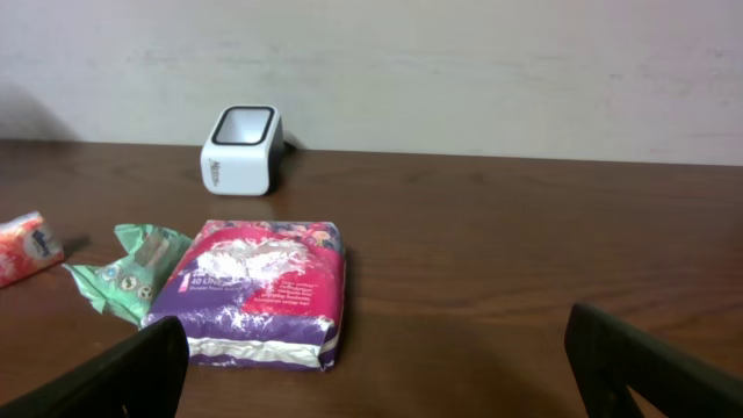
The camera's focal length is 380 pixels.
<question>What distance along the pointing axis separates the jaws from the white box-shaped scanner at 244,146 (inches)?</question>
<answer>Close to 15.2 in.</answer>
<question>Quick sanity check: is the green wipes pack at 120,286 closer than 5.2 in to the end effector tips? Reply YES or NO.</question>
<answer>NO</answer>
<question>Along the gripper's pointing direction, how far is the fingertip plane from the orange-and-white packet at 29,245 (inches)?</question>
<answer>The orange-and-white packet at 29,245: 8.9 in.</answer>
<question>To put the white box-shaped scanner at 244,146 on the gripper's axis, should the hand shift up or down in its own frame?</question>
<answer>In the gripper frame, the vertical direction toward the white box-shaped scanner at 244,146 is down.</answer>
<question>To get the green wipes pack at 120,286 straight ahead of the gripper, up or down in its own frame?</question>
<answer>In the gripper frame, the vertical direction toward the green wipes pack at 120,286 is down.</answer>
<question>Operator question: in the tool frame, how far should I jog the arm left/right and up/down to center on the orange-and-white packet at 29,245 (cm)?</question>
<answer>In the gripper's own frame, pointing the fingers straight at the orange-and-white packet at 29,245 calls for a shift of 31.7 cm to the left and 10.5 cm down.</answer>
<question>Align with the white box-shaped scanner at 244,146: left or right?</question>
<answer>Easy: left.</answer>
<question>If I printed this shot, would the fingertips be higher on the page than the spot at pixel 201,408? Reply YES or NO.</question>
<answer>YES.</answer>
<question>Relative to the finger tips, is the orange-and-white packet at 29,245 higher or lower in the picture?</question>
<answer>The orange-and-white packet at 29,245 is higher in the picture.</answer>
